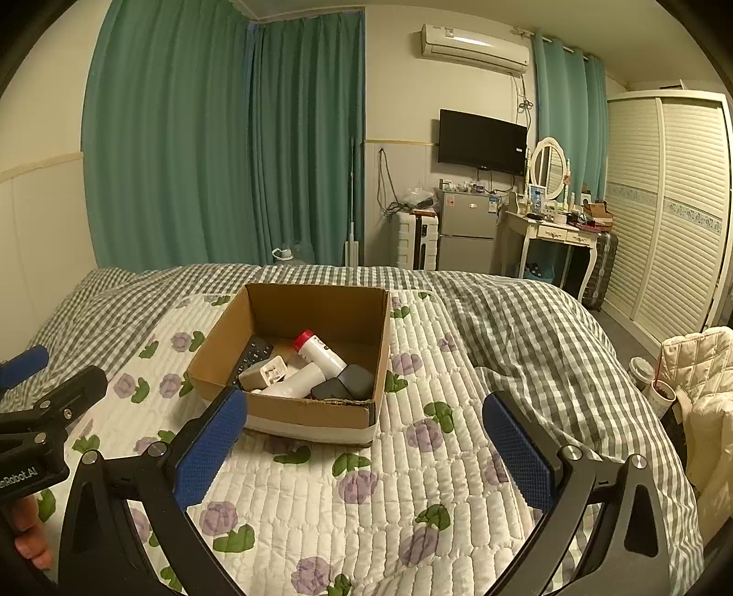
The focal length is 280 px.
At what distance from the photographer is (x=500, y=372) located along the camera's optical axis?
0.34 metres

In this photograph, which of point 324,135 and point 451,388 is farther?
point 324,135

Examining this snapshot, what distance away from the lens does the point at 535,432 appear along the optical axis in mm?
68

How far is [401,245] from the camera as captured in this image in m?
1.80

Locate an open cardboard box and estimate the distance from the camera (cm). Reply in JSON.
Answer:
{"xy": [316, 413], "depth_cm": 26.4}

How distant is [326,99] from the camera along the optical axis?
5.841ft

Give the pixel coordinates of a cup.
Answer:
(639, 369)

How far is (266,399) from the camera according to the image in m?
0.26

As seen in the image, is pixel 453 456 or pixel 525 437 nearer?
pixel 525 437

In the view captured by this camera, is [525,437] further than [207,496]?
No

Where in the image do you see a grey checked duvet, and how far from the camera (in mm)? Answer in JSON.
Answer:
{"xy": [527, 330], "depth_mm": 347}

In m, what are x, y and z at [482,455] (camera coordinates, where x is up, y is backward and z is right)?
(-0.146, -0.239, 0.116)

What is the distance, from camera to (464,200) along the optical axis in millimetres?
1686

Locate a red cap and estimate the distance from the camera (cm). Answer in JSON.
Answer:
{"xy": [304, 339], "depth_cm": 37.9}

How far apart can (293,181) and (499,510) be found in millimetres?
2364

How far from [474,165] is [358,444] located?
2145mm

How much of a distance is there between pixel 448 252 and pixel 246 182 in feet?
5.37

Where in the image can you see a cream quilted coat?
[697, 381]

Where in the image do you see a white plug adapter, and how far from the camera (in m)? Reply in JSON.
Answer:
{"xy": [266, 374], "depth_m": 0.342}

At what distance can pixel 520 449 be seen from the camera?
0.226 feet

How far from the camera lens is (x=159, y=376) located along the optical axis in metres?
0.35

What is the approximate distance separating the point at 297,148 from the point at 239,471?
226.9 centimetres

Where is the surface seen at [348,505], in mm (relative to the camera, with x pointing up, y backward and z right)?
(-208, -247, -19)
